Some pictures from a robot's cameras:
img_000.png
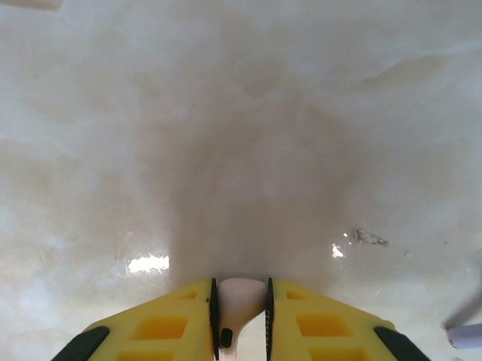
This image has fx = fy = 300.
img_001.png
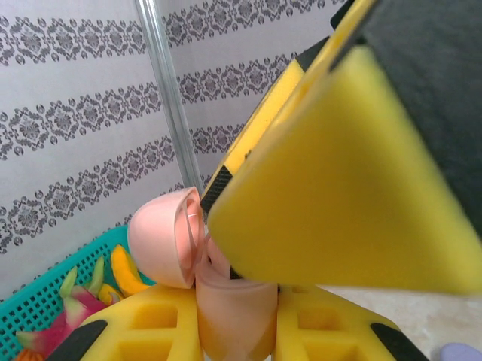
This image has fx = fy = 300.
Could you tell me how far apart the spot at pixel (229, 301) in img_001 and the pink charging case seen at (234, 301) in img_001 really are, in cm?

0.1 cm

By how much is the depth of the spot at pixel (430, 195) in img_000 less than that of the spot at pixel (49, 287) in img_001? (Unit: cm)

40.6 cm

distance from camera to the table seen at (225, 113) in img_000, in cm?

8.0 cm

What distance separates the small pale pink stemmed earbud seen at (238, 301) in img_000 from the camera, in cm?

8.6 cm

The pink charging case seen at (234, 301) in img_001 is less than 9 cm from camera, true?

Yes

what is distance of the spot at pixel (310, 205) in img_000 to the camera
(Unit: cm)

8.7 cm

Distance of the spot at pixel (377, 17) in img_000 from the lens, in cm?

7.2 cm

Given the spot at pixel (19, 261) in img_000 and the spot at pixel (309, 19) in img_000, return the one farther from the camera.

The spot at pixel (19, 261) in img_000

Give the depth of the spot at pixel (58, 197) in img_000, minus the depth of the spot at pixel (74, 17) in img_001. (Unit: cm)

-46.1 cm

